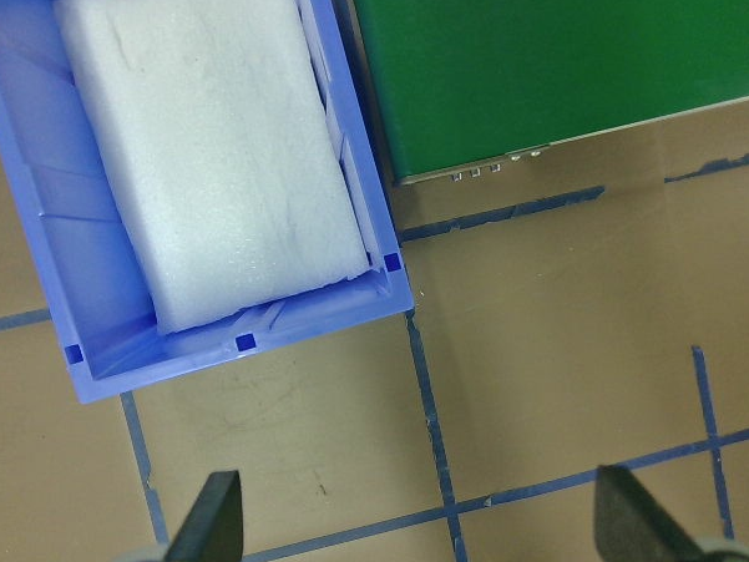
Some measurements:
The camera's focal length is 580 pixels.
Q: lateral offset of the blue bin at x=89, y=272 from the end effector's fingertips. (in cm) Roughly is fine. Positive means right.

-19

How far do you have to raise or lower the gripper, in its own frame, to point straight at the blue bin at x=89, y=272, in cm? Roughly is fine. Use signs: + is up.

4

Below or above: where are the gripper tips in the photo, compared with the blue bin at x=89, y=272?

Below.

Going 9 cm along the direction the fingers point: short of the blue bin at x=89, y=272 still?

Yes.

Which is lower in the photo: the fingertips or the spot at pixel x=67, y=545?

The spot at pixel x=67, y=545.

